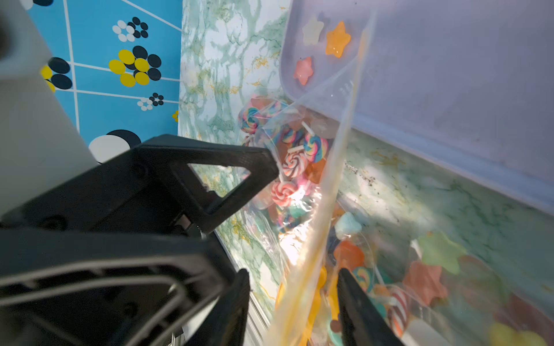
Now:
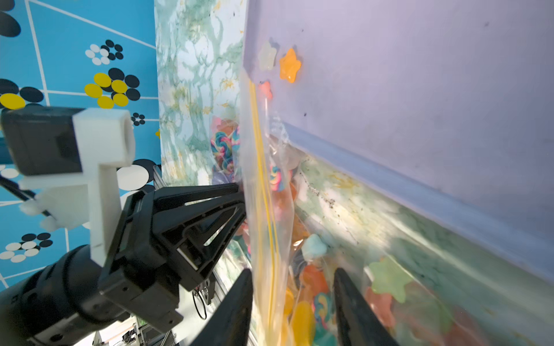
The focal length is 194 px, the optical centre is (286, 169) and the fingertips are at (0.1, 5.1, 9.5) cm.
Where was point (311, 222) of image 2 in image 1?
[345, 200]
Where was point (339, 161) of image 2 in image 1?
[387, 134]
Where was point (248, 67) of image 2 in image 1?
[290, 43]
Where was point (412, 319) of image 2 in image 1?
[467, 290]
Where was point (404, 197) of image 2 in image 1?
[463, 168]
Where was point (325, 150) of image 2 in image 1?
[371, 125]
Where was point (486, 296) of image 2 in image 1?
[544, 274]
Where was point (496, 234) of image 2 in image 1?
out of view
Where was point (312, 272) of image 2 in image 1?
[350, 246]
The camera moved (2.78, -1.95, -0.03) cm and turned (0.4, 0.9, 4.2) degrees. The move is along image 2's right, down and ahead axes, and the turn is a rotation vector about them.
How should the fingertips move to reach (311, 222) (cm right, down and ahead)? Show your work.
Same point in image 1: (345, 200)
Lens distortion: small
Corrected for the turn = (345, 200) rotated by (-0.4, -0.9, -4.2) degrees = (344, 197)
Shift in x = 344 − 311 = 33 px
Pixels from centre = 344 − 286 = 58 px
Depth = (focal length × move right − pixels from centre × move ahead) / shift = (194 × 2.78 − 58 × (-0.03)) / 33 = (539.32 − (-1.74)) / 33 = 541.06 / 33 = 16.4 cm
Right of the camera ≈ 2.1 cm
Down from the camera ≈ 4.2 cm
From the fingertips = (right, down, depth) − fingertips = (2.1, 4.2, 16.4) − (0.1, 5.1, 9.5) = (2.0, -0.9, 6.9) cm
Between the fingers? no
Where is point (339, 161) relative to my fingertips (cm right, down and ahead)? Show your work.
Same point in image 1: (387, 134)
Lens distortion: small
Corrected for the turn = (387, 134) rotated by (-0.4, -0.9, -4.2) degrees = (380, 129)
Shift in x = 380 − 339 = 41 px
Pixels from centre = 380 − 286 = 94 px
Depth = (focal length × move right − pixels from centre × move ahead) / shift = (194 × 2.78 − 94 × (-0.03)) / 41 = (539.32 − (-2.82)) / 41 = 542.14 / 41 = 13.2 cm
Right of the camera = (x − centre x) × depth / focal length = (339 − 286) × 13.2 / 194 = 3.6 cm
Down from the camera = (y − centre y) × depth / focal length = (161 − 169) × 13.2 / 194 = -0.5 cm
From the fingertips = (right, down, depth) − fingertips = (3.6, -0.5, 13.2) − (0.1, 5.1, 9.5) = (3.5, -5.6, 3.7) cm
Between the fingers? no
